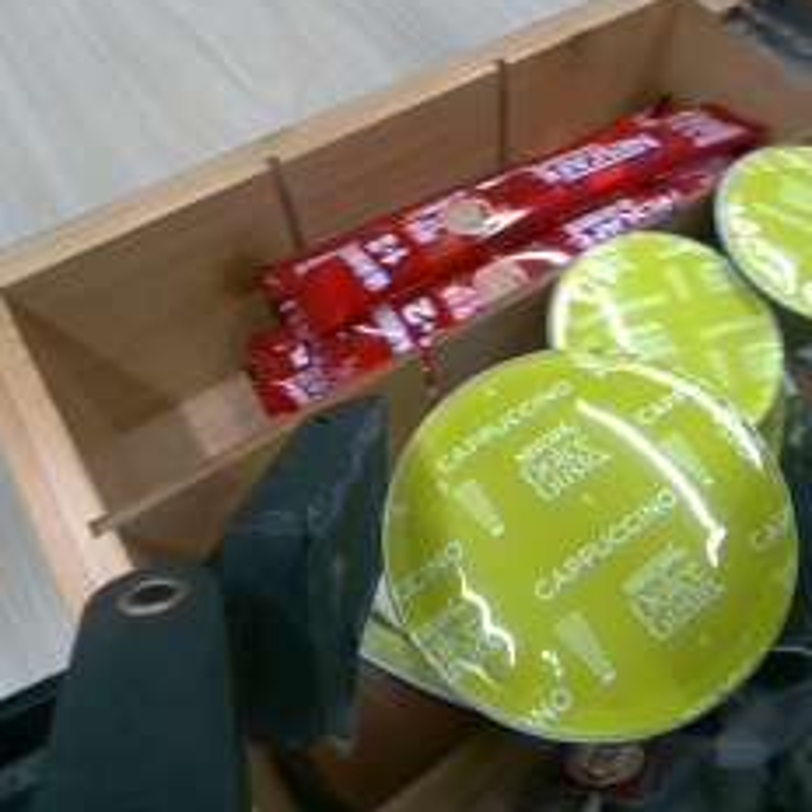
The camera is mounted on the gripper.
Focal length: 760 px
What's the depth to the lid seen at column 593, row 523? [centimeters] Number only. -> 8.9
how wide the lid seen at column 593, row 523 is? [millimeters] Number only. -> 48
